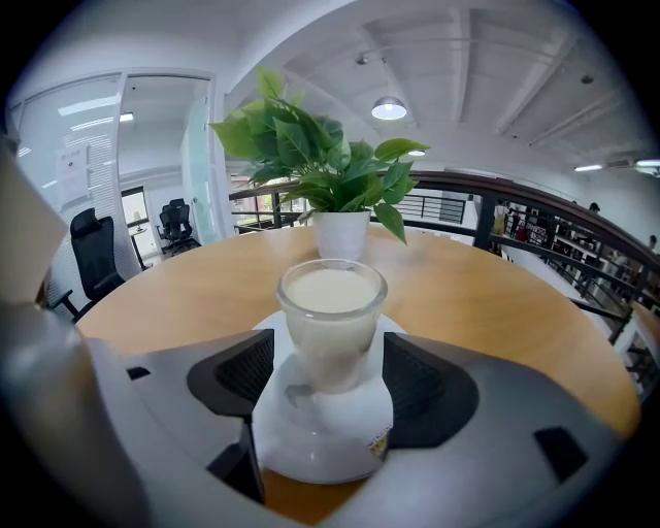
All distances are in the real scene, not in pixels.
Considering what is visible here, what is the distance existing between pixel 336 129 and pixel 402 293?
0.269m

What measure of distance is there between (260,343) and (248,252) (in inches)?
13.22

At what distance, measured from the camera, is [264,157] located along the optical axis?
0.176m

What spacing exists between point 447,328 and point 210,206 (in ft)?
6.796

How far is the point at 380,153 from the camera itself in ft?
0.644

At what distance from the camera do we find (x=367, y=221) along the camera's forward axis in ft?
0.803

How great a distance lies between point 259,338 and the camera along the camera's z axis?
0.235 ft

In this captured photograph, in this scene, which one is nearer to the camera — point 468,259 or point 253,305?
point 253,305

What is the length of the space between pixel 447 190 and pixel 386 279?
0.596 m

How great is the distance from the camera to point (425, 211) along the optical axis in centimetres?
474.9

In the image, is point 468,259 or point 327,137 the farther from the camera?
point 468,259

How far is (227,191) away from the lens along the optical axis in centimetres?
145.1

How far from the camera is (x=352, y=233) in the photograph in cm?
23.8

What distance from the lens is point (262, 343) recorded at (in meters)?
0.072

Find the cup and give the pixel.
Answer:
(333, 308)

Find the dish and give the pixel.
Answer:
(308, 439)

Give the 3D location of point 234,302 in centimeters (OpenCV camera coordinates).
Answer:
(-12.2, 5.6, 18.2)

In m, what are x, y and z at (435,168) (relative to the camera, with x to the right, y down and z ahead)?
(3.524, -2.991, 4.043)
